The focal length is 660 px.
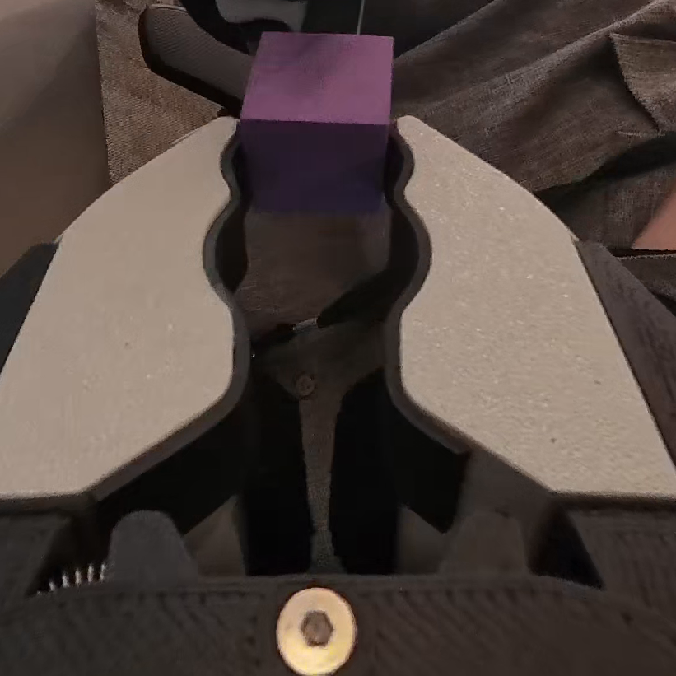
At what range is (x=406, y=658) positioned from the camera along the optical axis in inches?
2.18

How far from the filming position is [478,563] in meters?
0.063

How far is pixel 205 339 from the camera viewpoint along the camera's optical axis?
0.265 ft

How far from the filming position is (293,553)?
0.370 m

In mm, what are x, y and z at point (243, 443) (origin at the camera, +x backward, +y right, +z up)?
(-81, -11, -10)

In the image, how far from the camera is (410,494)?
3.23 inches

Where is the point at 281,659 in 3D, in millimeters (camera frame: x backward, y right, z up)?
(-56, -4, -22)

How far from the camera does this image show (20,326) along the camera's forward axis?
0.267 feet

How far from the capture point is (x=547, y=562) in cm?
7.3

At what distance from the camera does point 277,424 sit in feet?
1.244

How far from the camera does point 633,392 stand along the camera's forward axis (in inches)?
3.01
